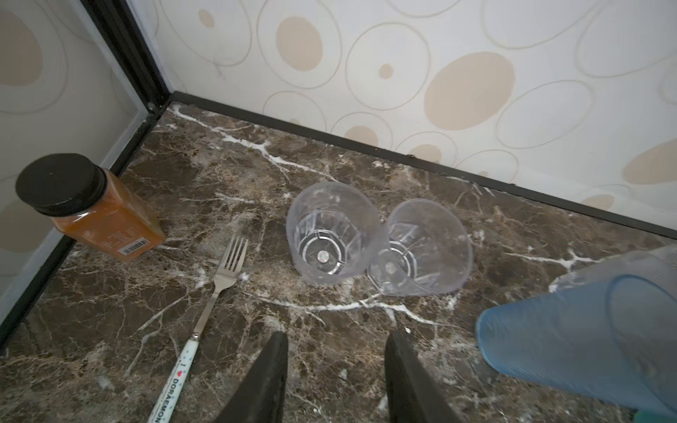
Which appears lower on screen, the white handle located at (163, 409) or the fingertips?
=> the white handle located at (163, 409)
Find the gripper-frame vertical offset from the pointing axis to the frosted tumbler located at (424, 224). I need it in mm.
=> down by 39
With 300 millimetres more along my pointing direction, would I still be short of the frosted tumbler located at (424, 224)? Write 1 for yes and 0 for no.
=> 0
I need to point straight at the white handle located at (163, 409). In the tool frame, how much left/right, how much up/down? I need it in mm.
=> left by 139, down by 133
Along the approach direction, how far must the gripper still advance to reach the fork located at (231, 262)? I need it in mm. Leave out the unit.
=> 150
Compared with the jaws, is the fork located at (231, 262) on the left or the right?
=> left
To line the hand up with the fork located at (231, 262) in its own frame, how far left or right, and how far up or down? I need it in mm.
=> left by 112, down by 75
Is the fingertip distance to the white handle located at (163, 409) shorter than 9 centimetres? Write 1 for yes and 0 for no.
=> 0
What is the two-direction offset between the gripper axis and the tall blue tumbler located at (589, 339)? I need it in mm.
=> right by 179, down by 62
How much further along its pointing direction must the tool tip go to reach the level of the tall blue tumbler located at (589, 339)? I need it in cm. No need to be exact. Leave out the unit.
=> 5
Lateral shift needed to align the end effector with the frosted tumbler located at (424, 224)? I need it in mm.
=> right by 99
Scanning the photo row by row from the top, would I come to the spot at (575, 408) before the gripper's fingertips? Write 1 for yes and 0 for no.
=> 0
